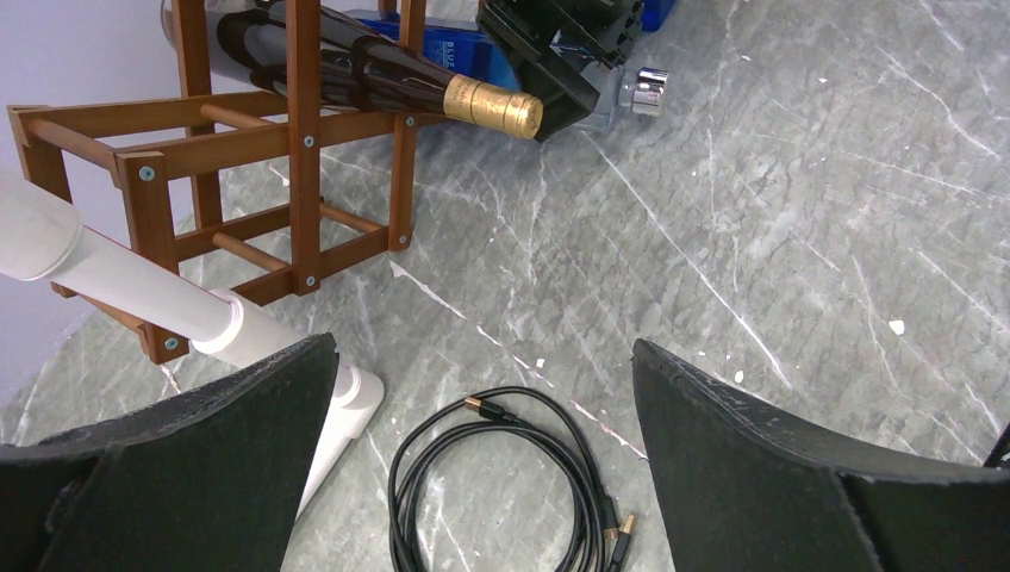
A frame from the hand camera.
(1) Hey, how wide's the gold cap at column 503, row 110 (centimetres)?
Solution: 2.7 centimetres
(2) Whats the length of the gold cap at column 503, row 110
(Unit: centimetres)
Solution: 6.9 centimetres
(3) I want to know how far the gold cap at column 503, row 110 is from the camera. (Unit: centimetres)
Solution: 33.9 centimetres
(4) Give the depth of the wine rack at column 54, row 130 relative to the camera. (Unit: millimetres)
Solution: 298 millimetres
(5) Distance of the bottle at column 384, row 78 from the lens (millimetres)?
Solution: 362 millimetres
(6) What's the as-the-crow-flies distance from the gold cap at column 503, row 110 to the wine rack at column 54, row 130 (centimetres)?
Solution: 26.7 centimetres
